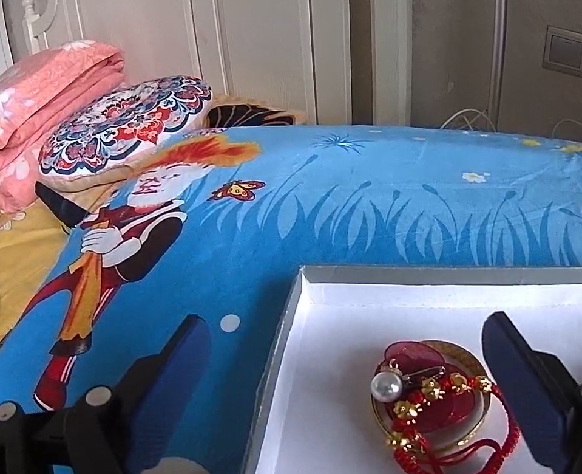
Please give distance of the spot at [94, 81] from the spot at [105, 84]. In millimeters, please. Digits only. 37
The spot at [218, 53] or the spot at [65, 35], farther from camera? spot at [65, 35]
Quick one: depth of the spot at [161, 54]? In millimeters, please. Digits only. 901
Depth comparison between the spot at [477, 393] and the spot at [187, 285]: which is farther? spot at [187, 285]
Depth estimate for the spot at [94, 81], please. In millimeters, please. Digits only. 903
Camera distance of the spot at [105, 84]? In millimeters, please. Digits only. 933
